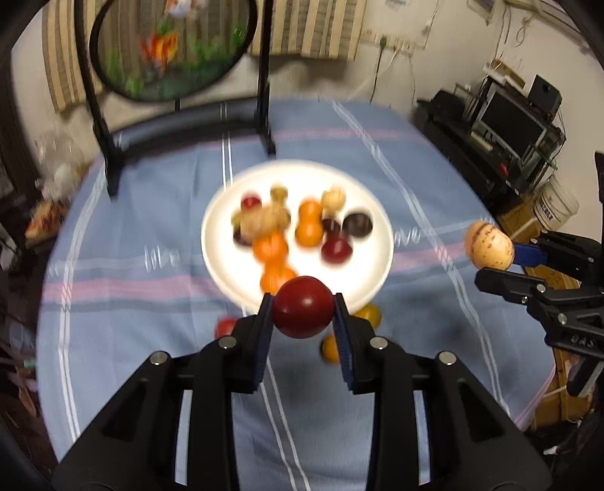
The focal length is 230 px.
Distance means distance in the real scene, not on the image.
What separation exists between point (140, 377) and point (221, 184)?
36.2cm

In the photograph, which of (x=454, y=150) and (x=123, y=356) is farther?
(x=454, y=150)

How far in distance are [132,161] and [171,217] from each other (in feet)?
0.729

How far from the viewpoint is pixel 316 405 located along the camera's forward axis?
0.202 metres

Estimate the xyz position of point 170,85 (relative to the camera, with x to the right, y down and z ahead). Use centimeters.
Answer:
(-23.5, -27.7, 29.7)

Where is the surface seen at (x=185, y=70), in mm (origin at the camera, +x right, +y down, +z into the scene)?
(-204, -297, 287)

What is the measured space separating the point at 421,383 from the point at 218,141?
0.522 metres

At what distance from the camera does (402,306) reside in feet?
0.912

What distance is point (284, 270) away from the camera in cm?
24.8

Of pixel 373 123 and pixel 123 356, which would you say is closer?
pixel 123 356

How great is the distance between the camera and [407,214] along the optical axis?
36.9 cm

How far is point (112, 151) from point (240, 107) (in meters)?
0.354

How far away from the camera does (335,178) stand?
14.39 inches

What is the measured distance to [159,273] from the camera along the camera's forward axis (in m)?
0.265

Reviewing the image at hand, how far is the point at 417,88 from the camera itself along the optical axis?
3.356 ft

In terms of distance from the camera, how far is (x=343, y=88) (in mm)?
1001

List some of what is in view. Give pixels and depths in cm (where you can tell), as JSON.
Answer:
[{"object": "white plate", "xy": [362, 280], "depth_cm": 28.3}, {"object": "round painted panel", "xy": [170, 45]}, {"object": "dark red round fruit", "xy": [302, 306], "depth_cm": 10.1}, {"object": "blue striped cloth", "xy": [151, 287], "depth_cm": 25.3}]

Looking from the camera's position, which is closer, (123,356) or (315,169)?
(123,356)
